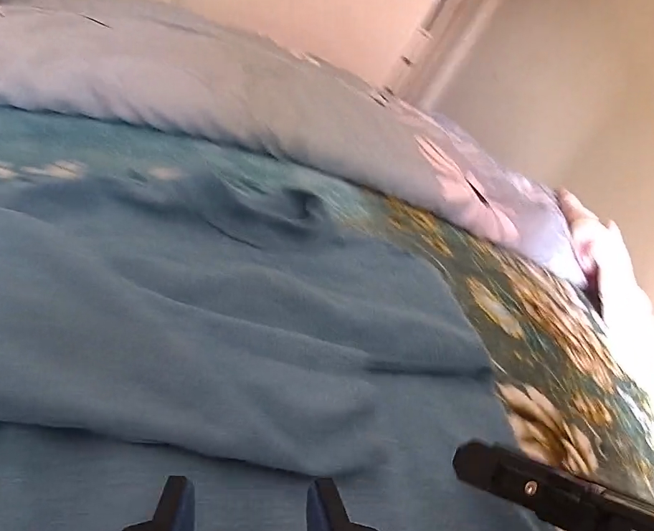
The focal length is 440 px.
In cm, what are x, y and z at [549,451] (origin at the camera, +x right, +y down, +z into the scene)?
(18.9, 13.6, 30.5)

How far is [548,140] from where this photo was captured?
2.461 m

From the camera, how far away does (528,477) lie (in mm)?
145

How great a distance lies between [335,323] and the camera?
0.255m

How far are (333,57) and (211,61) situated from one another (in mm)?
1389

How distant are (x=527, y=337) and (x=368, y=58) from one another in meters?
1.648

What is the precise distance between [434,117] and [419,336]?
1523 millimetres

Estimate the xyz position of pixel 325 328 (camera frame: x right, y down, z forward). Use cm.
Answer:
(-0.1, 3.6, 25.1)

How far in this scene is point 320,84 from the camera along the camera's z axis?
673 mm

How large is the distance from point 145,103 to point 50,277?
0.971ft

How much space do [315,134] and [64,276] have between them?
0.376m

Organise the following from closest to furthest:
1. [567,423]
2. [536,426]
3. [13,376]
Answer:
[13,376] < [536,426] < [567,423]

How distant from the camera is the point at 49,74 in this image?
1.138 ft

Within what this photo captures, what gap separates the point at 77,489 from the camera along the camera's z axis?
0.398ft

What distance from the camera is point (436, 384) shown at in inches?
11.01

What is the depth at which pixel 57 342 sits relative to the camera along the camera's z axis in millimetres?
152

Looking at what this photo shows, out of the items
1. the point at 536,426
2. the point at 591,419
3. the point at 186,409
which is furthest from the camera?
the point at 591,419

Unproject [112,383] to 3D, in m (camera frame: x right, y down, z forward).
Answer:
(-0.085, 0.045, 0.155)

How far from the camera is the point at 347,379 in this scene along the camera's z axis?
0.236 meters

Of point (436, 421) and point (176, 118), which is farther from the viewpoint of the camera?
point (176, 118)

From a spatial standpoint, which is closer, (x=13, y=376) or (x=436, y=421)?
(x=13, y=376)

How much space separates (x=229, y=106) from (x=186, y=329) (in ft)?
1.060

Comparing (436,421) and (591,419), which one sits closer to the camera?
(436,421)
